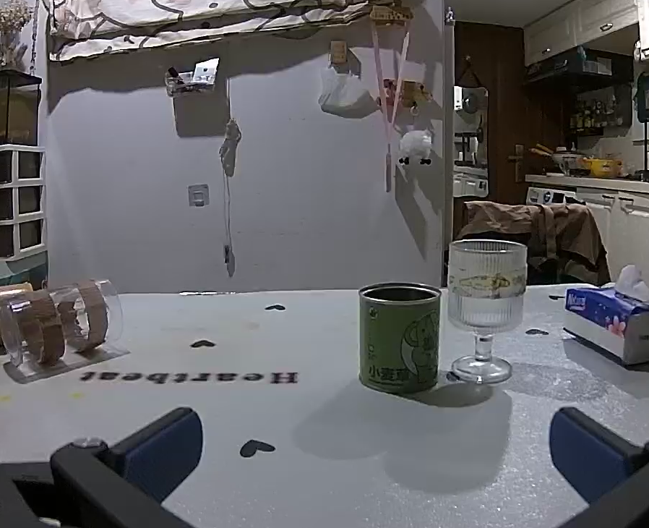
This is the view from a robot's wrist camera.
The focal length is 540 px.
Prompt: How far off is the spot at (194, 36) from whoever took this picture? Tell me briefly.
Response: The camera is separated from the spot at (194, 36) by 1288 millimetres.

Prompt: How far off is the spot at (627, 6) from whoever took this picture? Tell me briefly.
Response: The camera is separated from the spot at (627, 6) by 2057 millimetres.

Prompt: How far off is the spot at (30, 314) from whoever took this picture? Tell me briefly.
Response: The camera is separated from the spot at (30, 314) by 489 millimetres.

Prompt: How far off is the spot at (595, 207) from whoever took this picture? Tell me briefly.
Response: The camera is separated from the spot at (595, 207) by 2471 millimetres.

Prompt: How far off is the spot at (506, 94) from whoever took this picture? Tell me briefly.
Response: The camera is separated from the spot at (506, 94) by 3411 millimetres.

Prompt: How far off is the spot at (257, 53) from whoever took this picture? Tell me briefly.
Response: The camera is separated from the spot at (257, 53) by 1335 millimetres.

